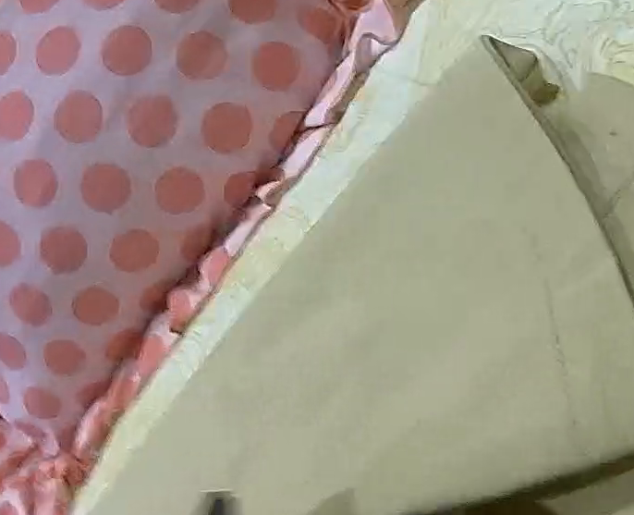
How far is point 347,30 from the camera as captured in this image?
32.1 cm

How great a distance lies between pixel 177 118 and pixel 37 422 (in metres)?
0.231

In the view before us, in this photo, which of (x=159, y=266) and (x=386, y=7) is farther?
(x=159, y=266)

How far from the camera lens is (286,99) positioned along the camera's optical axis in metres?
0.309

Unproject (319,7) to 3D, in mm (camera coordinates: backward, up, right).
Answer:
(-322, 151, 1)

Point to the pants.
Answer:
(412,316)

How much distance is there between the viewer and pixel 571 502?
9.8cm

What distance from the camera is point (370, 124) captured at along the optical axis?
261 mm

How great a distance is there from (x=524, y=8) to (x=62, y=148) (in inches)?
9.42

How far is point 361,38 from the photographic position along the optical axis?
297 millimetres

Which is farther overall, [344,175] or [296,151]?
[296,151]

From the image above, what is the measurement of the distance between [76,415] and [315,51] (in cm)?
27.8

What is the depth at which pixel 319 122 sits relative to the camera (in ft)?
0.992

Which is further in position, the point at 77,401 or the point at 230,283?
the point at 77,401

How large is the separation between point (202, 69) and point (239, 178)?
6.5 centimetres

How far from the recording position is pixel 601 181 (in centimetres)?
13.2

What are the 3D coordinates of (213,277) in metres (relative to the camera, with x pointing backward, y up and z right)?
(-0.317, -0.011, -0.057)

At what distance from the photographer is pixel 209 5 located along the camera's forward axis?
0.292 m
